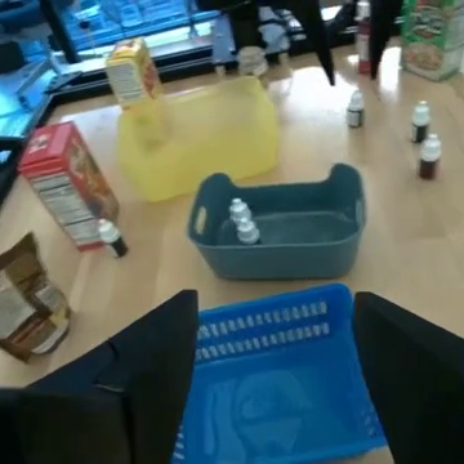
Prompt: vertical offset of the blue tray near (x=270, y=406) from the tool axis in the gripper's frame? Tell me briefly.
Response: That's 170 mm down, gripper frame.

